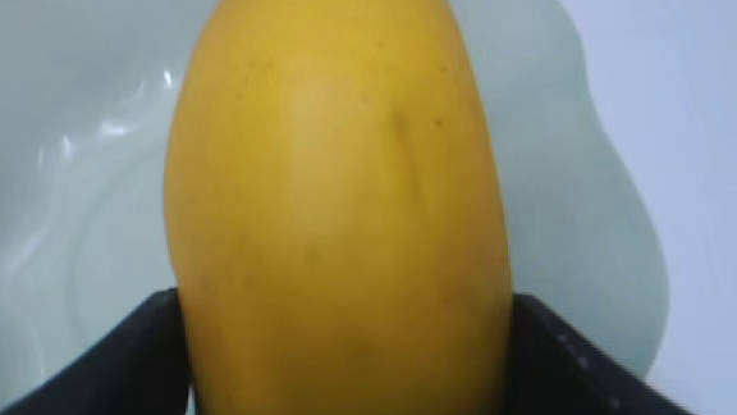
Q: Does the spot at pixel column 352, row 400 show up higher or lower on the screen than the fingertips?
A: lower
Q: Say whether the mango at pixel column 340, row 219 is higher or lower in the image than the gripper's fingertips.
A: higher
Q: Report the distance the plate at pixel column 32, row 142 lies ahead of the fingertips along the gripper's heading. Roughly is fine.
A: 110 mm
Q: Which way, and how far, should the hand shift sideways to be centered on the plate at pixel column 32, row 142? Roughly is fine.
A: left 107 mm
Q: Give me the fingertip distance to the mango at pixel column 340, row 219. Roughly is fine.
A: 45 mm
